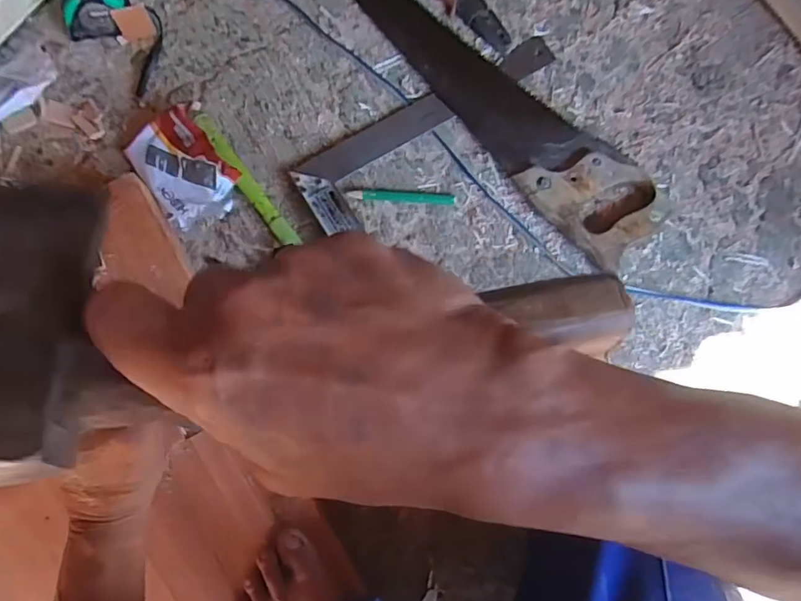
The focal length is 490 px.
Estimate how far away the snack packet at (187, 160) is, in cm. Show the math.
Edges: (153, 116), (223, 216)
True size ≈ 13.9 cm
Size in the image = √((223 - 153)² + (216 - 116)²) = 122 px
Distance from the camera = focal length · true size / size in the image = 490 · 13.9 / 122 = 55.8 cm
